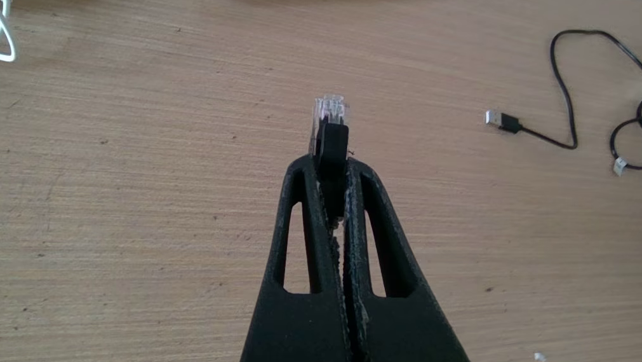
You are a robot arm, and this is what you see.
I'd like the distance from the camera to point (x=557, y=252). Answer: 13.0 inches
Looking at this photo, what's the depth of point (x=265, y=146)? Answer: 10.4 inches
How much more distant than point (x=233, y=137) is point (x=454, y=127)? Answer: 2.6 inches
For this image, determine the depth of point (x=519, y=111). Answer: 14.1 inches
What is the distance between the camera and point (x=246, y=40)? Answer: 11.0 inches
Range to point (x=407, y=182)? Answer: 11.7 inches
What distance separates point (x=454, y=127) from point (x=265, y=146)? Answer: 6.0 inches
